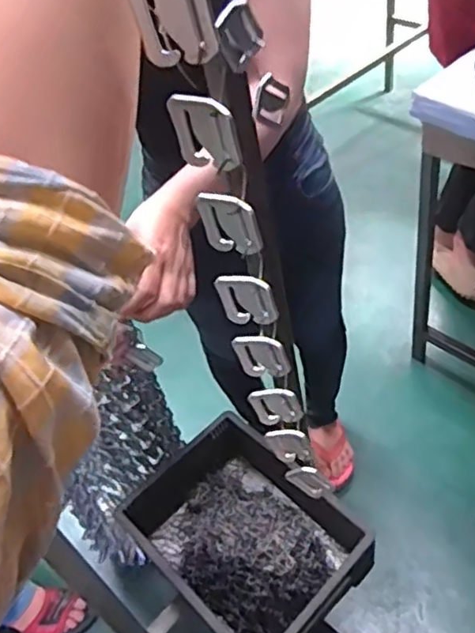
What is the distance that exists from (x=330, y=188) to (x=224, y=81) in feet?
1.378

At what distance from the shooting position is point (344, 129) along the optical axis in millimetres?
2431

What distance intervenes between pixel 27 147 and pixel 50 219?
0.039 m

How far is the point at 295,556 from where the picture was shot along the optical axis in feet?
2.953

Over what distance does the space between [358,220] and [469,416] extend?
0.759m

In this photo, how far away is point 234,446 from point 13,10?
0.973 meters

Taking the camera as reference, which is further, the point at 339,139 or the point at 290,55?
the point at 339,139

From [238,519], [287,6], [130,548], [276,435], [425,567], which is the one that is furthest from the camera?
[130,548]

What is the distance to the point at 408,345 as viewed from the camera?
5.550 feet

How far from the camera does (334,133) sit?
95.67 inches

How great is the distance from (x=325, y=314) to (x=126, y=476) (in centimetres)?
46.0

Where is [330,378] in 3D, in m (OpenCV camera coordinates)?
(0.213, 0.138, 1.358)

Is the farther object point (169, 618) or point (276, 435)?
point (169, 618)

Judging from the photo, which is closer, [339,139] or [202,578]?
[202,578]

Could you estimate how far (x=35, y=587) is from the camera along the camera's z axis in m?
1.335

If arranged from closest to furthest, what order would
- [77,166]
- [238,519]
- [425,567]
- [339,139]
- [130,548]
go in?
[77,166], [238,519], [425,567], [130,548], [339,139]

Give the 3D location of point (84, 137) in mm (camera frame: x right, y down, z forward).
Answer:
(-65, -78, 271)

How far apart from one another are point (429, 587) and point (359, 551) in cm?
41.8

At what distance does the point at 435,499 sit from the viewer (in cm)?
138.5

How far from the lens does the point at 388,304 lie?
1.785m

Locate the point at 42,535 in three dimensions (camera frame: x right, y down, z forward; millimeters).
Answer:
(-73, 83, 249)

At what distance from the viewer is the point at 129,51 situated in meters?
0.265

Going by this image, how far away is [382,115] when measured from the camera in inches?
95.82
